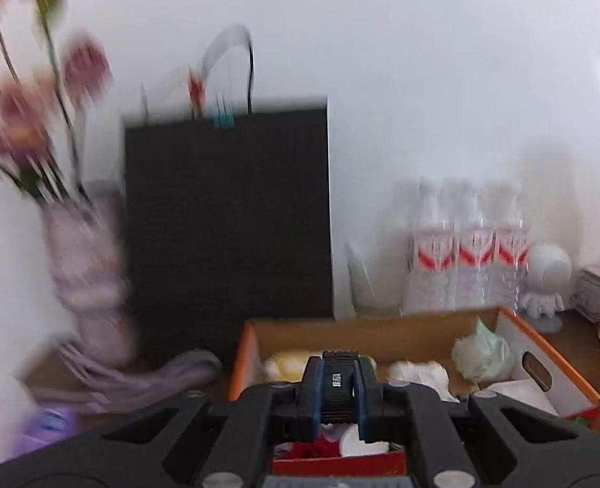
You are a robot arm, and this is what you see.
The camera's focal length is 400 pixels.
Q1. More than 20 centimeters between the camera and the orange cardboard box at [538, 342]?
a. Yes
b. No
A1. a.

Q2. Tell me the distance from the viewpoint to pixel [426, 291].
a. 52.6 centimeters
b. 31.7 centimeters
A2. a.

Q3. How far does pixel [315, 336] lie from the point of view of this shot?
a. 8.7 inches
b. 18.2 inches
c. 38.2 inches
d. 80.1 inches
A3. b.

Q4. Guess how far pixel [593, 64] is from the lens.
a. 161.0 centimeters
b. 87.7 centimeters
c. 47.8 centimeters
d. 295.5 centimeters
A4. c.

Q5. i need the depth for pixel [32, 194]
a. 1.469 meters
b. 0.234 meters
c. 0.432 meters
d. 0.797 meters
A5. c.

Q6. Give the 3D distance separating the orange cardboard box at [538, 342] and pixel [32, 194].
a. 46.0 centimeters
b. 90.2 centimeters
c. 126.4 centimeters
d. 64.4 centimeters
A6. d.

